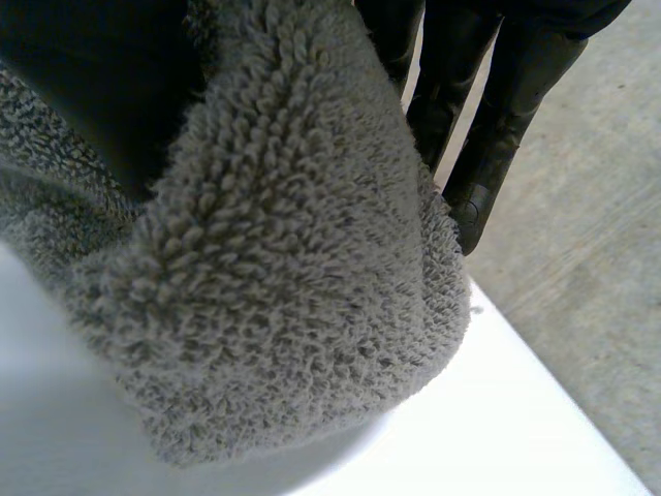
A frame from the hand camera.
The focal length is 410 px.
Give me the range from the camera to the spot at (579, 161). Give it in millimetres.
555
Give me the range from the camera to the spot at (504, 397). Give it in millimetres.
313
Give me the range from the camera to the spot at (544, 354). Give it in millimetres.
535
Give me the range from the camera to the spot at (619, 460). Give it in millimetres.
452
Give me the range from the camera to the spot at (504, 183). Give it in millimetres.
613
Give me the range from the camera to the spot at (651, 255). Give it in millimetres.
487
